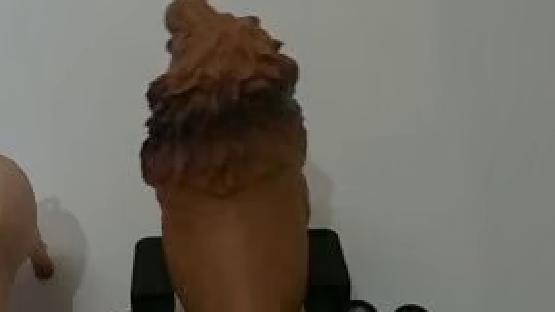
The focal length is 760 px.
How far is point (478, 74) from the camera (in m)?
0.216
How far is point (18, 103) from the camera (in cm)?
21.6
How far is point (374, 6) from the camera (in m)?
0.230
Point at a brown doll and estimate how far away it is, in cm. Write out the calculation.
Position in the image: (229, 165)
Endpoints: (158, 205), (307, 201)
Apparent span = sqrt((307 - 158)^2 + (205 - 201)^2) = 149 px
Actual span ≈ 2.9 cm
Depth = focal length * actual span / apparent span = 760 * 2.9 / 149 = 14.8 cm
